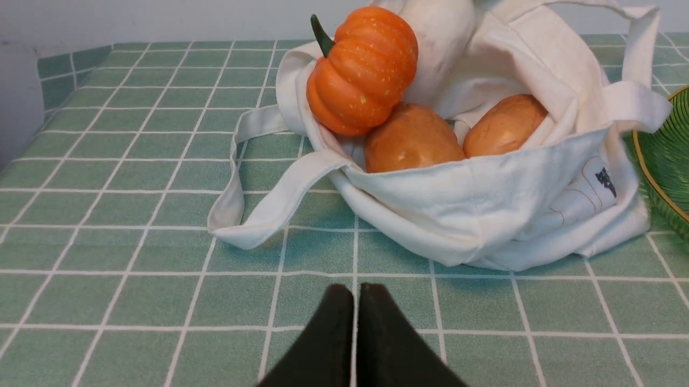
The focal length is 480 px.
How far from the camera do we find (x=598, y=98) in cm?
26.6

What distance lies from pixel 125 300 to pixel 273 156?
156 mm

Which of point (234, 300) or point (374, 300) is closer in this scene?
point (374, 300)

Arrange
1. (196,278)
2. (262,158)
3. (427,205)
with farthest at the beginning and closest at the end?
(262,158) → (196,278) → (427,205)

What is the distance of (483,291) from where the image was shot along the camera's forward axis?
0.926 ft

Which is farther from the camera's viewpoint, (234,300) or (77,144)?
(77,144)

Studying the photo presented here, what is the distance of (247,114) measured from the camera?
0.403 meters

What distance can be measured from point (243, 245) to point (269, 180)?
9.1 centimetres

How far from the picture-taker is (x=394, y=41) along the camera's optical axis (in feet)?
0.944

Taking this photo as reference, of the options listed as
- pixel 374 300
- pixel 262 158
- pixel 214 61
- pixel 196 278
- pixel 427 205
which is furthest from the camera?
pixel 214 61

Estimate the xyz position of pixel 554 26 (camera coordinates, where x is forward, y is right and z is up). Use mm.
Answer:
(314, 133, 111)

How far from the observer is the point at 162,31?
0.546 metres

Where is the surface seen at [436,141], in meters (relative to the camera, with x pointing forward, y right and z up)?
(0.294, 0.054, 0.035)

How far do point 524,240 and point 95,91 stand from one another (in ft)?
1.352

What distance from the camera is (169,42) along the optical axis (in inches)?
21.52

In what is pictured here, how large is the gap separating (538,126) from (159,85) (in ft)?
1.165

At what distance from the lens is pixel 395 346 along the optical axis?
0.086 m

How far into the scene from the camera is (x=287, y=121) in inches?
14.50

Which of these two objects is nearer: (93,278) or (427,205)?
(427,205)

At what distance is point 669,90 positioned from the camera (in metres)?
0.449

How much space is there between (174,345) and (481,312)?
0.549ft

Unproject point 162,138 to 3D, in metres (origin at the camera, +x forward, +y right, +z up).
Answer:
(0.406, -0.153, 0.051)

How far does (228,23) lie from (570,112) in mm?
397
